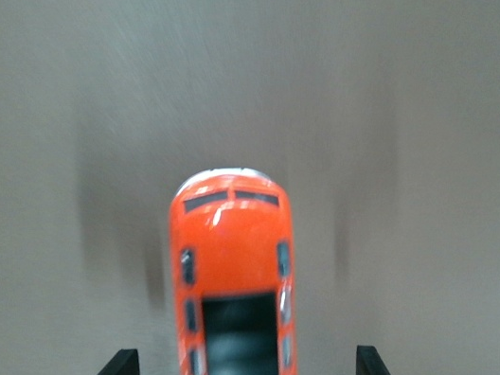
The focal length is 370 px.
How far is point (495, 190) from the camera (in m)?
0.209
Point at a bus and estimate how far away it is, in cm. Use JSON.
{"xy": [230, 228], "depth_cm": 13.7}
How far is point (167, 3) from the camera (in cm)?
16.8
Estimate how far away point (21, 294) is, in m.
0.169
